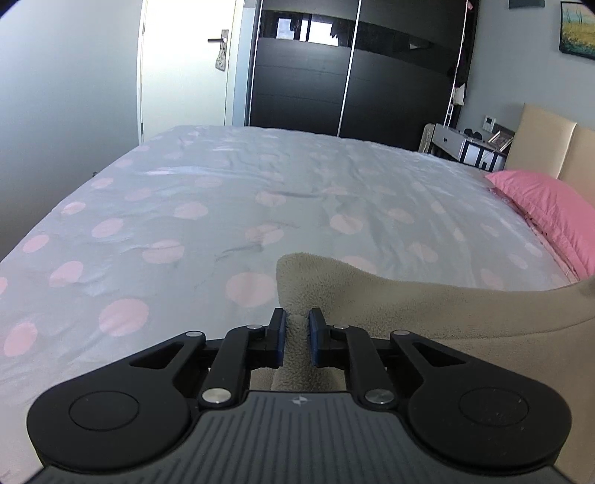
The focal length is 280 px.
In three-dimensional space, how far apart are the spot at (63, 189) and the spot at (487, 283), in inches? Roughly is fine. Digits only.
79
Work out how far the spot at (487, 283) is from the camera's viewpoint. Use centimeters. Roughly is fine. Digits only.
48
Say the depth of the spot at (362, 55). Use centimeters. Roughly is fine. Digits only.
172
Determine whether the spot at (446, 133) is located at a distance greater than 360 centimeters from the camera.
no
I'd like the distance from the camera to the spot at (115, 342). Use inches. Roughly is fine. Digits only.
11
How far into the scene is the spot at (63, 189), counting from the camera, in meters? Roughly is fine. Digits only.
1.20
